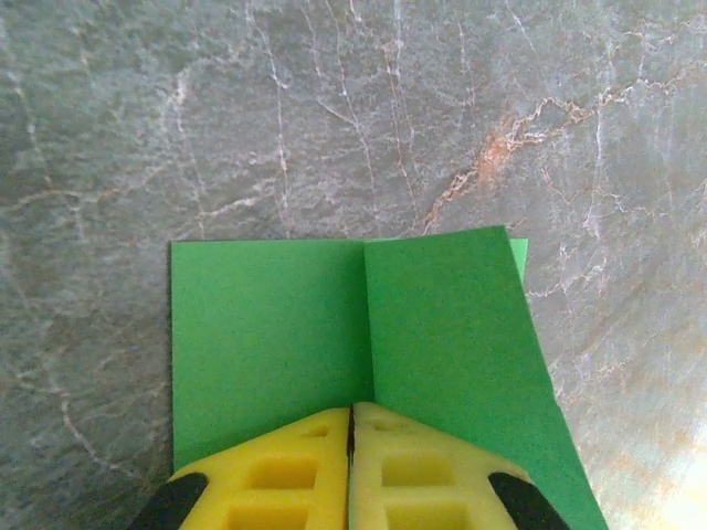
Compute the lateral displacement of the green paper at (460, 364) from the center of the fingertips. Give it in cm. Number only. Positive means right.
+1.7
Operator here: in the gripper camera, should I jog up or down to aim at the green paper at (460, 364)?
up
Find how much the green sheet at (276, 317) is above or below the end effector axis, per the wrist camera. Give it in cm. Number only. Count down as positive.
-3.0
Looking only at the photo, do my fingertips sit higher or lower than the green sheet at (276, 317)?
lower
